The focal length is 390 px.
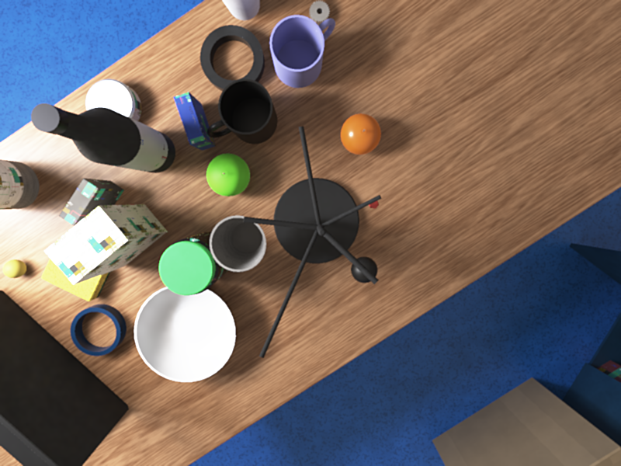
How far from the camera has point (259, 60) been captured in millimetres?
678

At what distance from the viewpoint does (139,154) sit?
1.875 ft

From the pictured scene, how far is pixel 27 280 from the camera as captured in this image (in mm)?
730

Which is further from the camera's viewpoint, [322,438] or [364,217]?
[322,438]

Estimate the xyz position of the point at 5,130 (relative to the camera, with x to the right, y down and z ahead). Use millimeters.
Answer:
(-1048, -354, 1337)

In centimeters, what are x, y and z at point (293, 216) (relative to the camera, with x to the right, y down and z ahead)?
(-3.1, -3.1, 71.2)

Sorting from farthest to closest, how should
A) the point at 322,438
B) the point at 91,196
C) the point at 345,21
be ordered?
1. the point at 322,438
2. the point at 345,21
3. the point at 91,196

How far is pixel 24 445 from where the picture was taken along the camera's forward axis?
745 mm

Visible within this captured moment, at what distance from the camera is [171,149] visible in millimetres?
694

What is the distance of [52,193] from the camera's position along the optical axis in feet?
2.352

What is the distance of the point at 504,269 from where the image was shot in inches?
55.12

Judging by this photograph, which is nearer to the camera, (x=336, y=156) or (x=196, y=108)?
(x=196, y=108)

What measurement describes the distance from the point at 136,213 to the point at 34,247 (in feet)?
0.780

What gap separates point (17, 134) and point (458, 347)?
1423mm

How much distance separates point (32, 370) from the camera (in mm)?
637

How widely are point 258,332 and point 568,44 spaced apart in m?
0.779

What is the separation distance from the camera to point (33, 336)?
0.698m

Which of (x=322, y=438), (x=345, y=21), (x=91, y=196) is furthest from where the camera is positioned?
(x=322, y=438)

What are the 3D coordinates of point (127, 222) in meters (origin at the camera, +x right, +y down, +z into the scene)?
(-0.284, -0.016, 0.604)

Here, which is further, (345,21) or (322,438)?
(322,438)

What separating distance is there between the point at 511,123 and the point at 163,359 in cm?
77.6

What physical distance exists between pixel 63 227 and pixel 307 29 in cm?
56.4

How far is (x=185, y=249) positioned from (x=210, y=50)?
1.162 feet
